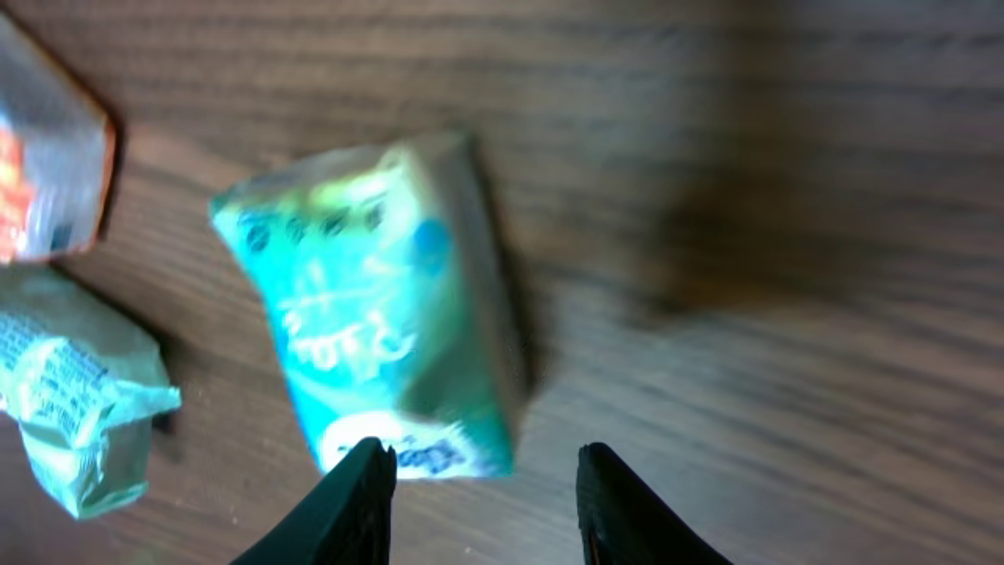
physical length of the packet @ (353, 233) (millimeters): 71
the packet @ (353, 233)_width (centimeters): 5.0
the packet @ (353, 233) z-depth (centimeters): 9.2
